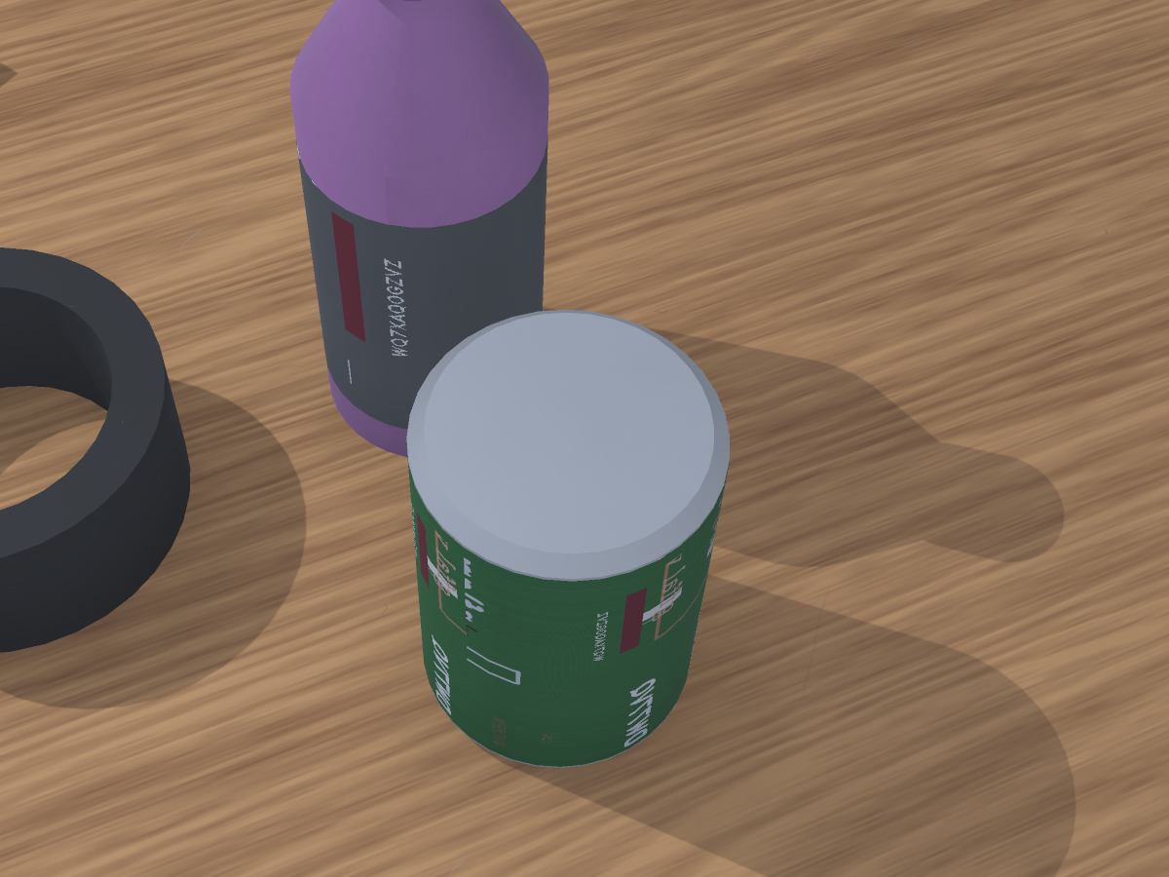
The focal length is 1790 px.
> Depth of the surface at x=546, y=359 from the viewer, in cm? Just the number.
41.6
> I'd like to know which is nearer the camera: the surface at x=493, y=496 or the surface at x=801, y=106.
surface at x=493, y=496
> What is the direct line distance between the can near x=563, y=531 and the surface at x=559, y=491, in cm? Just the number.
1.0
